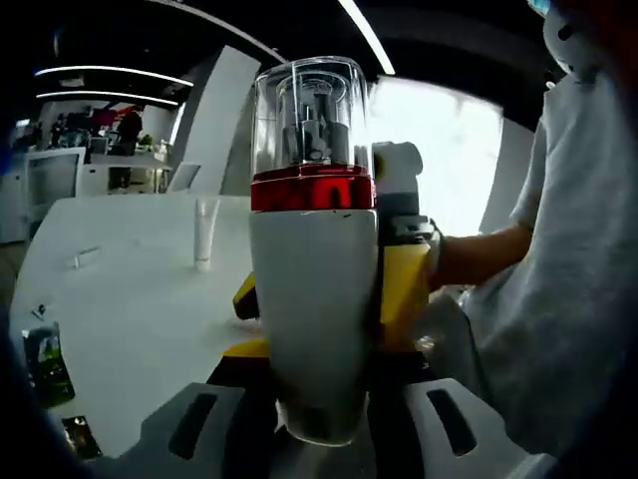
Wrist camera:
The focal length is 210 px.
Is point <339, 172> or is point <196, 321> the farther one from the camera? Point <196, 321>.
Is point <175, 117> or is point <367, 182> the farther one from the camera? Point <175, 117>.
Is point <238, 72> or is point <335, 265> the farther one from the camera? Point <238, 72>.
